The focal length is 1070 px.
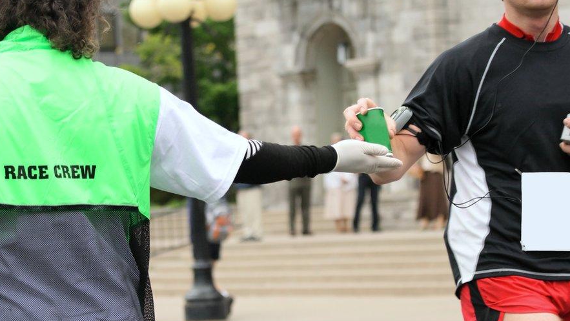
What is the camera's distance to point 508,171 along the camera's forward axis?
4034 millimetres

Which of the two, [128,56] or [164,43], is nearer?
[164,43]

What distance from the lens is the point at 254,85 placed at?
24.1m

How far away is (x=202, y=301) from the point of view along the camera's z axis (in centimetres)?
1275

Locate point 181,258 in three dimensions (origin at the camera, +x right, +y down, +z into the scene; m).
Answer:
(-1.87, 1.77, 19.45)

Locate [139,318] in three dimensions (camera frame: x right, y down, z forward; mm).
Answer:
(-401, 434, 2959)

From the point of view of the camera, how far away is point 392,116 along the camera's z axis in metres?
4.24

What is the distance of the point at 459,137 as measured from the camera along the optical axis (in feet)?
13.6

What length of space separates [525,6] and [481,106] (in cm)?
42

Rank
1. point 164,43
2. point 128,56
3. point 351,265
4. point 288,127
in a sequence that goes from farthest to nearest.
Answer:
point 128,56 > point 164,43 > point 288,127 > point 351,265

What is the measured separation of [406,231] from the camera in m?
19.7

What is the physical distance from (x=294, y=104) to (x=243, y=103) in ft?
5.48

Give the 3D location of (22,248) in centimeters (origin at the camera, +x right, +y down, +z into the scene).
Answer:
(-69, 23, 281)

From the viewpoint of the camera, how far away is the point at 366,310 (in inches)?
526

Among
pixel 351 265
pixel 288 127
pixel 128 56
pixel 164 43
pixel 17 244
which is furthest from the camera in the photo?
pixel 128 56

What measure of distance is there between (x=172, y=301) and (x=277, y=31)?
871 cm

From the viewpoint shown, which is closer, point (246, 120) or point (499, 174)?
point (499, 174)

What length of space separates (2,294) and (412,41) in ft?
61.0

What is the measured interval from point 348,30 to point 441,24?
2.20m

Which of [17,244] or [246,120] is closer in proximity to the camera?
[17,244]

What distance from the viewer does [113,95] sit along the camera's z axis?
2.95 m

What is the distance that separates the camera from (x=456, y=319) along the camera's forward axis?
38.7 ft

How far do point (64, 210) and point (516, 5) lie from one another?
6.88 feet
